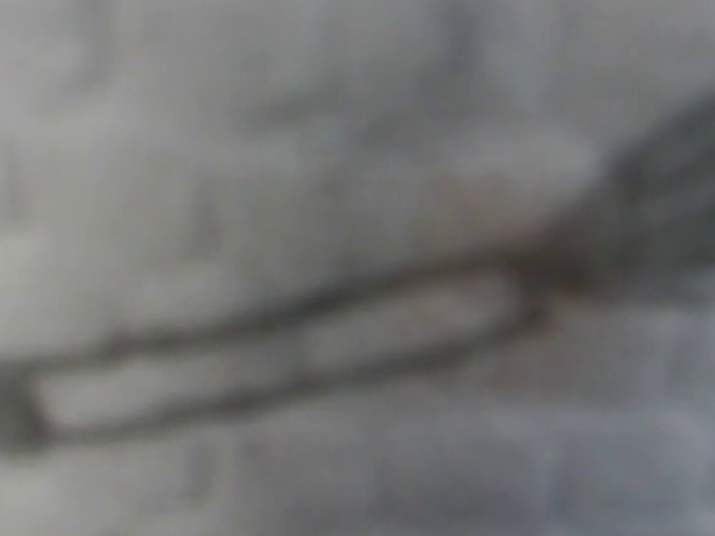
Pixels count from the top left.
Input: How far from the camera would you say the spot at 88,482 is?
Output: The spot at 88,482 sits about 0.052 meters away.
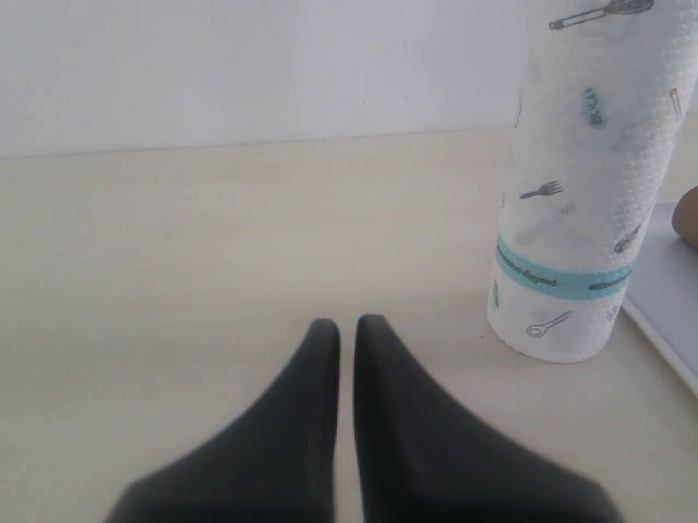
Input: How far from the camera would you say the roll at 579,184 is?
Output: The roll at 579,184 sits about 0.282 meters away.
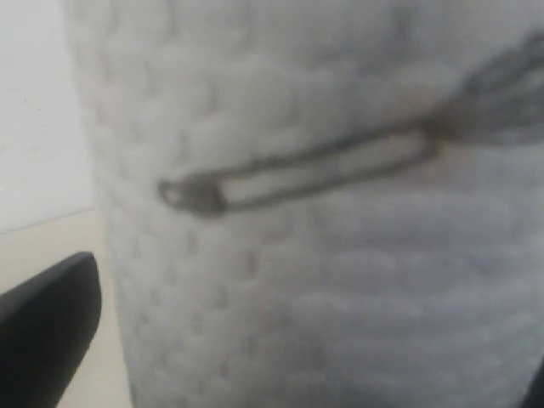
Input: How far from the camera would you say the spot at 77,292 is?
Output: The spot at 77,292 sits about 0.103 meters away.
